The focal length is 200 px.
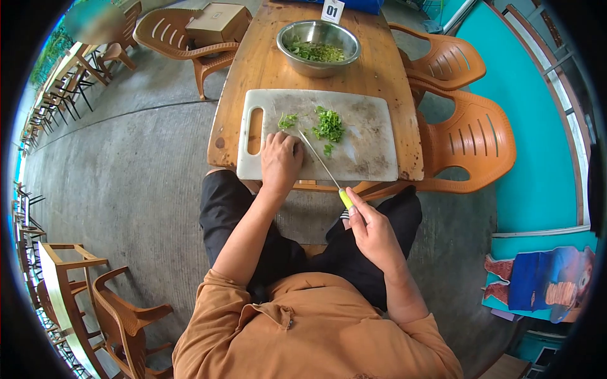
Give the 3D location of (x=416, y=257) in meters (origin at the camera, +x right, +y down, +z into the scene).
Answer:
(0.682, 0.431, 1.033)

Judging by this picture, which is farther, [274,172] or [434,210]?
[434,210]

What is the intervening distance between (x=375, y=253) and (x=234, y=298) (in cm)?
25.7

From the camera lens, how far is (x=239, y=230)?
1.189 feet

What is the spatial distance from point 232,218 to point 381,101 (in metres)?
0.508

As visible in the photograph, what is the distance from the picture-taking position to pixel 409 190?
19.59 inches

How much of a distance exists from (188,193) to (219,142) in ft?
2.309

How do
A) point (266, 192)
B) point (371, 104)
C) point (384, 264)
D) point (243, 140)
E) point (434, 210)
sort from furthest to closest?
point (434, 210) > point (371, 104) > point (243, 140) > point (266, 192) > point (384, 264)

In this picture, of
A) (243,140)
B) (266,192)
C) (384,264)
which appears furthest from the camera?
(243,140)

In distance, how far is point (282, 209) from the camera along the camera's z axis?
39.63 inches

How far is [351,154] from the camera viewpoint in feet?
1.503

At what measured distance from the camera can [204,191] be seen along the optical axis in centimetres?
44.9

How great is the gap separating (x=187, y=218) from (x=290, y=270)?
80.5cm

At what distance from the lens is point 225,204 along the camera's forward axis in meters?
0.432

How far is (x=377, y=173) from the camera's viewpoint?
1.496ft

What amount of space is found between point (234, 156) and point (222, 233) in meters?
0.184

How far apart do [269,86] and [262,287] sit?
1.662 ft

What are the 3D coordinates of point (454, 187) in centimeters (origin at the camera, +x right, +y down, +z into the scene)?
(60.4, -0.5, 63.5)

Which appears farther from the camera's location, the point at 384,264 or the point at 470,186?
the point at 470,186

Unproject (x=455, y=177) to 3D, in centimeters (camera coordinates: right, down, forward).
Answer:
(108.4, -8.3, 112.8)

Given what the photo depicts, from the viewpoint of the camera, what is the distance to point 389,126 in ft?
1.580

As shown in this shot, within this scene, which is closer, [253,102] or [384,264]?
[384,264]

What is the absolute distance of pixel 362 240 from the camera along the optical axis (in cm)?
30.9
